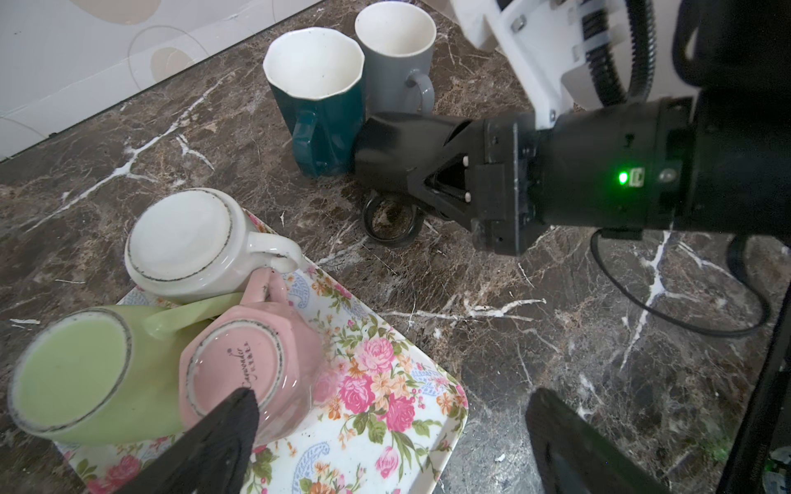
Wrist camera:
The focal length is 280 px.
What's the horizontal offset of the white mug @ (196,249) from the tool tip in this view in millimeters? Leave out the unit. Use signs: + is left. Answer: +138
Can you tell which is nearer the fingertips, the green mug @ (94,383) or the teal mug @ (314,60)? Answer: green mug
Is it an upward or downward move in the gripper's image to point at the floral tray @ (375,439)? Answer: down
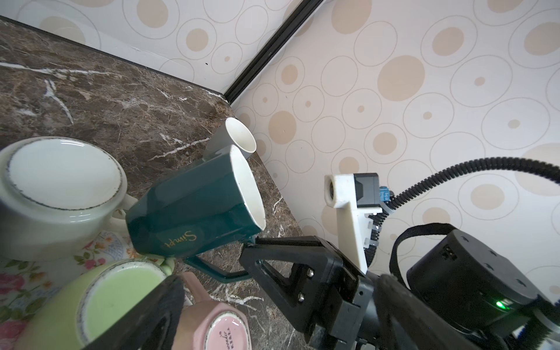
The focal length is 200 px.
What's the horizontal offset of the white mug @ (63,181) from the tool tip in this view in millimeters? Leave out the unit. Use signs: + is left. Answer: +175
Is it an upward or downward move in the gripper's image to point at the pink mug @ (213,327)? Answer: down
